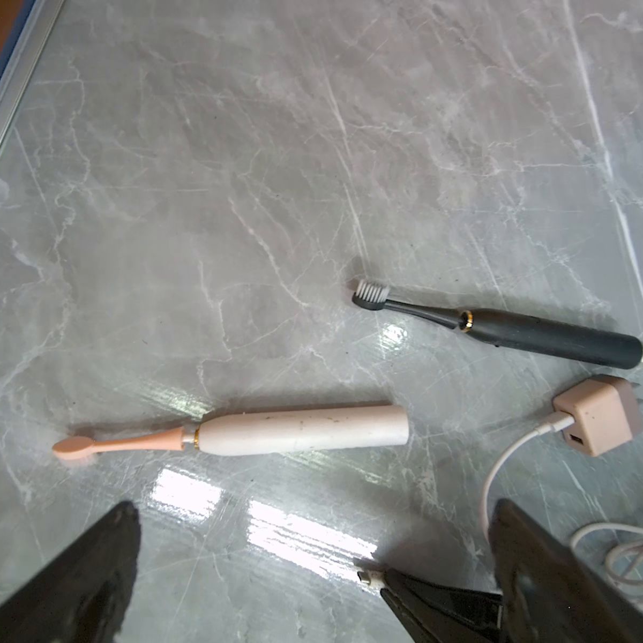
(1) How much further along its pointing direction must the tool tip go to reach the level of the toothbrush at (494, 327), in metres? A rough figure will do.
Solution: 0.16 m
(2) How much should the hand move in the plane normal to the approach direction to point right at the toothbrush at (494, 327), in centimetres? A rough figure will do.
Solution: right: 12 cm and down: 3 cm
